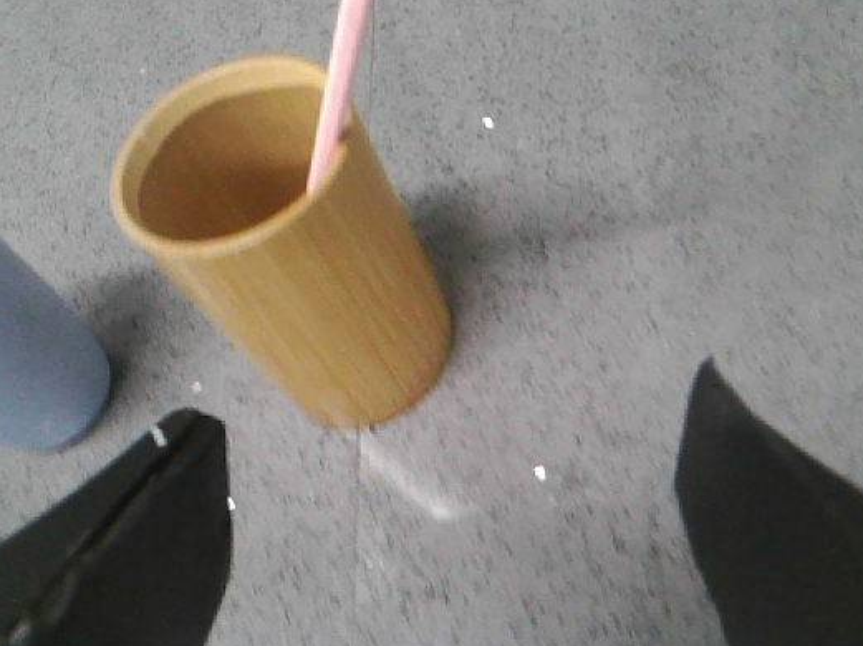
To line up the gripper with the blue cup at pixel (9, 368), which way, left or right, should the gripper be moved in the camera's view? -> left
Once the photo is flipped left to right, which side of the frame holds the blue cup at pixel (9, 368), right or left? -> right
